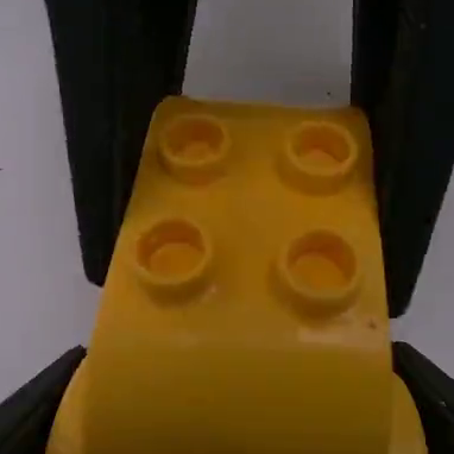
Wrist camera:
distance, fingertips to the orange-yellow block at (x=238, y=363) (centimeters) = 4.4
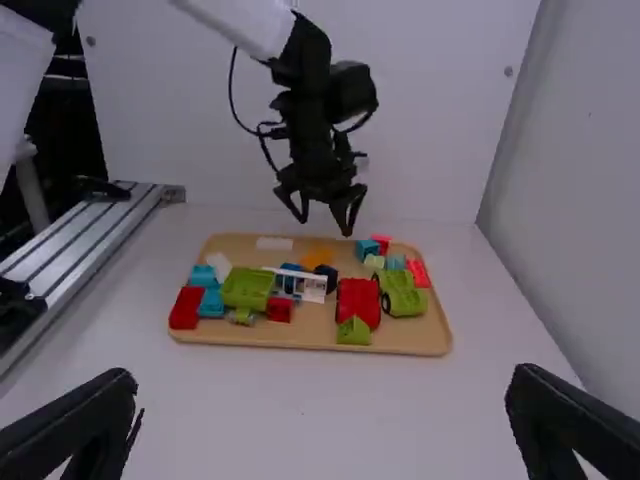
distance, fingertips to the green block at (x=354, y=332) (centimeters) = 41.3
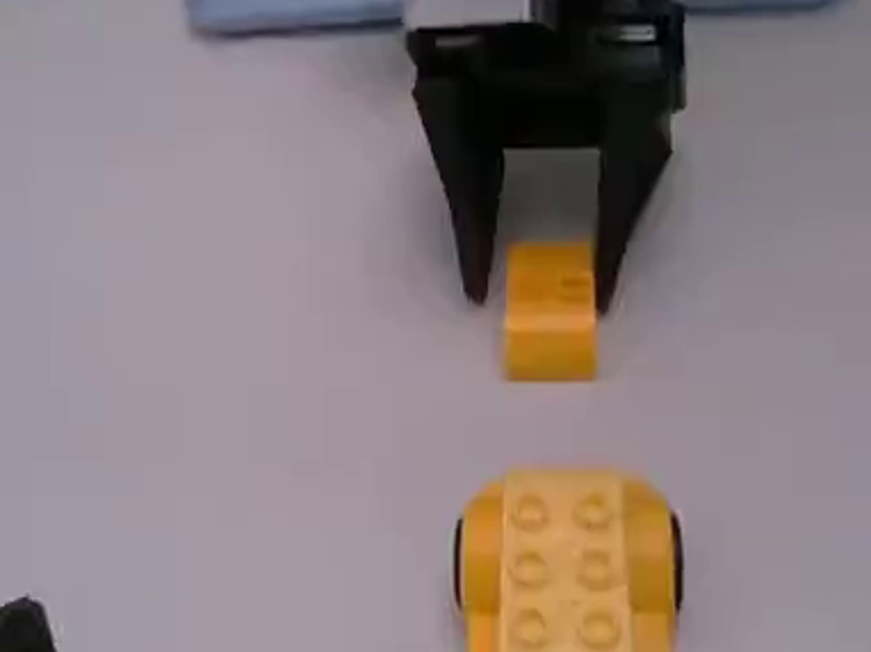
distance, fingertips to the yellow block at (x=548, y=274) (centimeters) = 23.3
